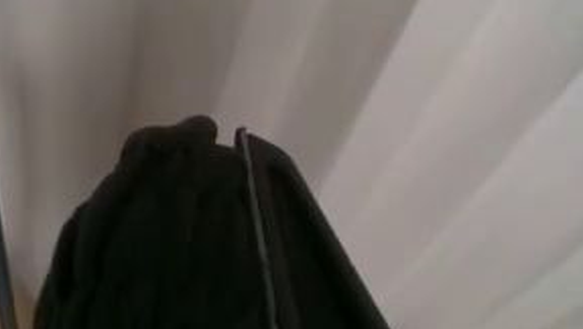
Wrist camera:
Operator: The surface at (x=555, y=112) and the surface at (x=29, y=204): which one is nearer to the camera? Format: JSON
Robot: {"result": "surface at (x=555, y=112)"}
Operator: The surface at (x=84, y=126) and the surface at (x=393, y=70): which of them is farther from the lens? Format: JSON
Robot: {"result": "surface at (x=84, y=126)"}
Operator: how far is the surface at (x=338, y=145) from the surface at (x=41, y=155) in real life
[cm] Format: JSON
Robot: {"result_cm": 38.4}
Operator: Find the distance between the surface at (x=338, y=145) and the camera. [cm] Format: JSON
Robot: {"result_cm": 79.2}
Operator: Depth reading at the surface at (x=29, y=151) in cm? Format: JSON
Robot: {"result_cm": 83.4}
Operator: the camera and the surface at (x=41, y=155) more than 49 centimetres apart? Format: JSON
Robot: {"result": true}
